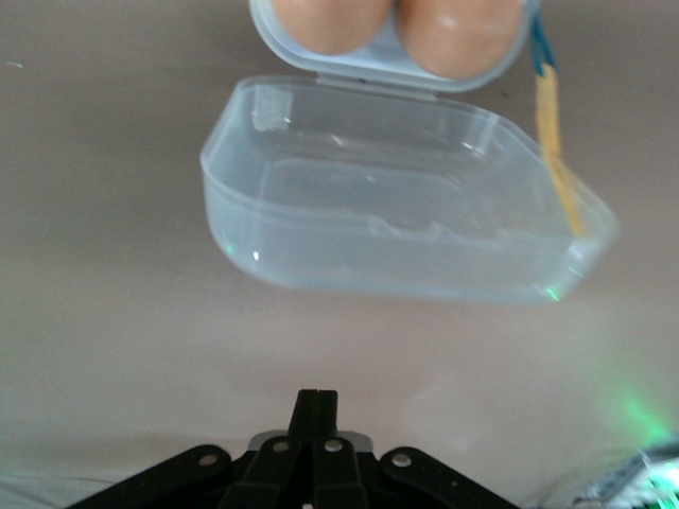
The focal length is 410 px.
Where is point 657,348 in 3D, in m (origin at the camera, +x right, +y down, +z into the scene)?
(0.285, 0.081, 0.369)

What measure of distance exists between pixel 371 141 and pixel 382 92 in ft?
0.086

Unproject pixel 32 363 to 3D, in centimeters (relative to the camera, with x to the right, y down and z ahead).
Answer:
(-24.8, 8.3, 32.5)

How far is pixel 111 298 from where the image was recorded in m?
0.282

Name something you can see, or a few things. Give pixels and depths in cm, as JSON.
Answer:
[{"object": "yellow strip", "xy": [559, 170], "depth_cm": 23.1}]

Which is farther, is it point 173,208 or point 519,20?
point 173,208

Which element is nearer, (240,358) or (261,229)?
(261,229)

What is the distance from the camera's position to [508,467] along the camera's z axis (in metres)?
0.548

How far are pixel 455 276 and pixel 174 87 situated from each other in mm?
192

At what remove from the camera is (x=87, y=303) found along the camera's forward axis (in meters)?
0.283

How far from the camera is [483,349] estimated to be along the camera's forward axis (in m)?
0.352

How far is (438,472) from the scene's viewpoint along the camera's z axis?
10.4 centimetres

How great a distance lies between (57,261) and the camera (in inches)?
10.06

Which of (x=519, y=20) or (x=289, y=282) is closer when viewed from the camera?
(x=519, y=20)

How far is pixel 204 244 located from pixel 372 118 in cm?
12.8

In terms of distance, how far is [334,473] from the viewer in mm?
102

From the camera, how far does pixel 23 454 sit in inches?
16.96

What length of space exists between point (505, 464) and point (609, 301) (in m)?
0.329
